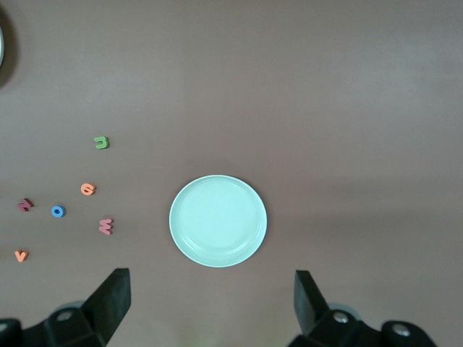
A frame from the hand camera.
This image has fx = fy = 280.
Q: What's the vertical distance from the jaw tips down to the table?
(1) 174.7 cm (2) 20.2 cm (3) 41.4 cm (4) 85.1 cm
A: 3
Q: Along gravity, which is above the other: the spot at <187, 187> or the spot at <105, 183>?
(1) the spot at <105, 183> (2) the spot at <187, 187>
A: 2
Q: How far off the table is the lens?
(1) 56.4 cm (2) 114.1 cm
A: 1
